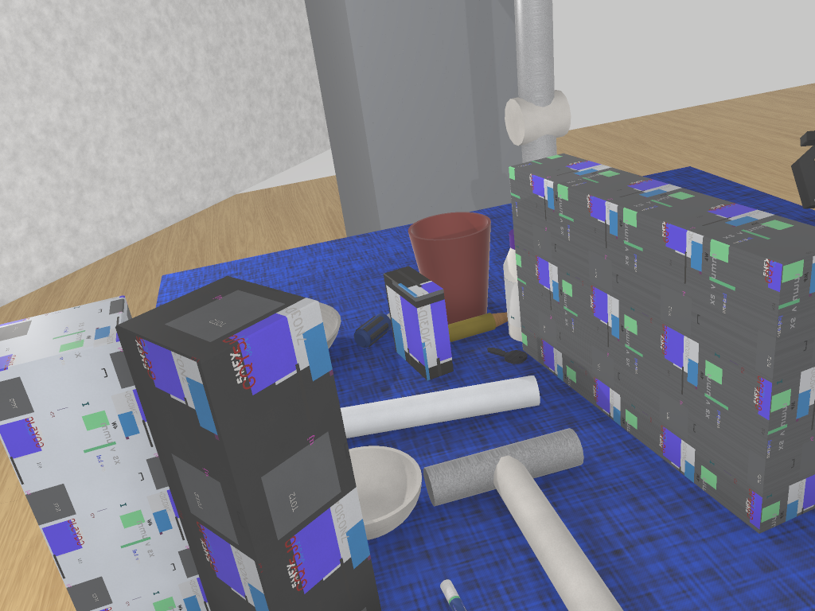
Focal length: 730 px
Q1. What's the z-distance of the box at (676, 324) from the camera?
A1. 46.2 centimetres

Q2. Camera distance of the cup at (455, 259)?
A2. 71.1 centimetres

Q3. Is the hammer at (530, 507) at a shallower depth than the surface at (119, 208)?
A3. yep

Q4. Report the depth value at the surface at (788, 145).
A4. 422.5 centimetres

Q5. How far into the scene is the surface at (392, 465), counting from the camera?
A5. 52.3 centimetres

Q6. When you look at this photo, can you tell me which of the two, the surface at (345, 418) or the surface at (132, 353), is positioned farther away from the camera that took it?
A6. the surface at (345, 418)

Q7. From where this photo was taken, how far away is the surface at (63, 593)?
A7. 171.2 centimetres

